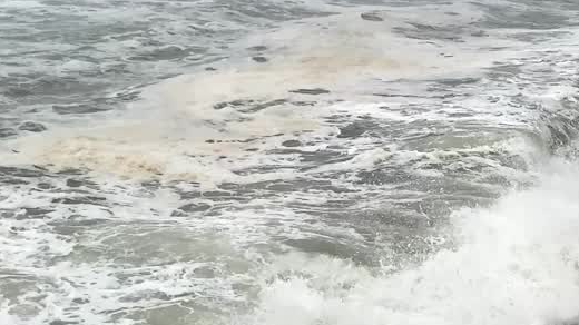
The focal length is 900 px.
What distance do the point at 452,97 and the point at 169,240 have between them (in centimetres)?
542

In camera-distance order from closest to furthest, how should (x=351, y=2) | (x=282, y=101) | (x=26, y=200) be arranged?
(x=26, y=200), (x=282, y=101), (x=351, y=2)

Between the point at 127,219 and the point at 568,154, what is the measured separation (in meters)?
4.59

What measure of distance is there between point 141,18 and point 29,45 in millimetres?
3413

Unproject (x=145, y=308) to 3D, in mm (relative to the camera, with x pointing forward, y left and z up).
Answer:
(6061, 915, -948)

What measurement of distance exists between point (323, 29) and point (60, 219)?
33.0ft

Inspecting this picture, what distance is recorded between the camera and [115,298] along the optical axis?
20.4 ft

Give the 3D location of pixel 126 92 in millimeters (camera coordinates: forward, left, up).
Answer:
(12115, 2079, 909)

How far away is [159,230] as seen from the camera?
738 cm

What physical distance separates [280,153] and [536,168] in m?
2.65

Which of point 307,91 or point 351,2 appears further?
point 351,2

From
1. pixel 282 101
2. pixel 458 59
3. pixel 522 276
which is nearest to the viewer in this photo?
pixel 522 276

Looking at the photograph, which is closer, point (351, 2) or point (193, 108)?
point (193, 108)

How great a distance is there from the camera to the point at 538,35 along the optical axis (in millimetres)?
16362

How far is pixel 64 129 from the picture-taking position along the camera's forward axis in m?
10.4

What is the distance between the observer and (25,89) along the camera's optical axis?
12.2 m

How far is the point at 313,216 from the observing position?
24.8 feet

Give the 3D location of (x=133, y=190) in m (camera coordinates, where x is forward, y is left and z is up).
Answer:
(8.37, 1.37, -0.25)

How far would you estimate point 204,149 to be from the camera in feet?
31.5

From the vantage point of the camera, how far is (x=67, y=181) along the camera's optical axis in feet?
28.4

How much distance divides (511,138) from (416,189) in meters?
1.79

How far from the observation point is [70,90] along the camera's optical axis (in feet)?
40.1

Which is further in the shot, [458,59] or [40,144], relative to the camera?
[458,59]
